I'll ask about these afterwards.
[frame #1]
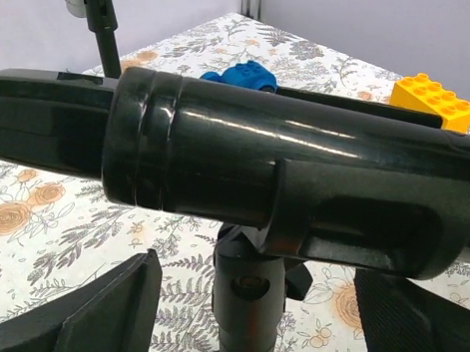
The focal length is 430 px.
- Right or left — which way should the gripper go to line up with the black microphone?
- right
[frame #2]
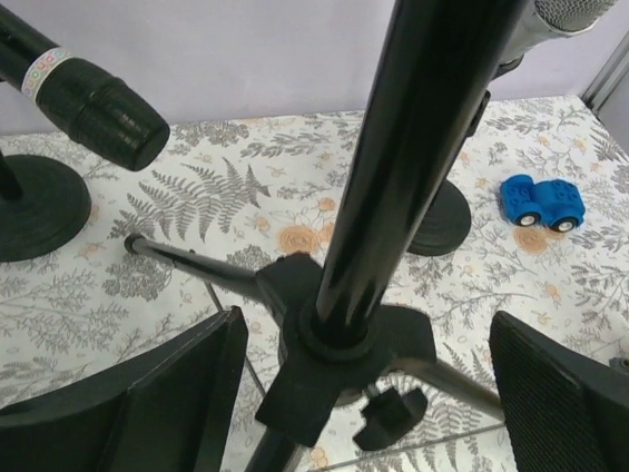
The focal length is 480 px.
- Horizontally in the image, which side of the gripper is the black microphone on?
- left
